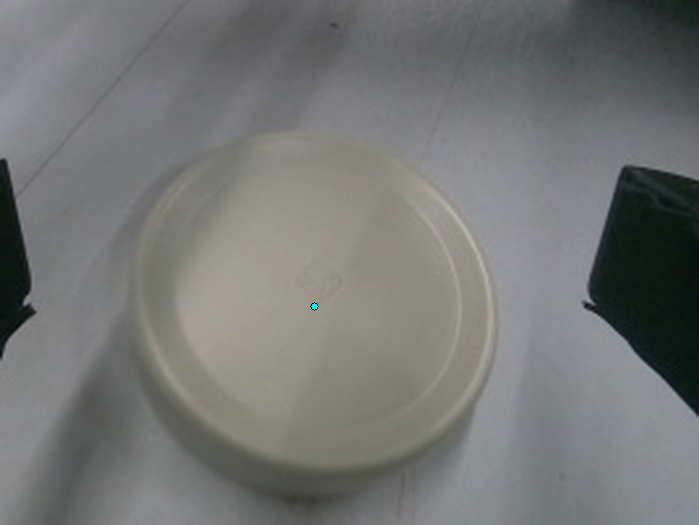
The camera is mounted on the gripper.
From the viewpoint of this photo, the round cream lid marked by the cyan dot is 122mm away.
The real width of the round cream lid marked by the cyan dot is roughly 82mm.
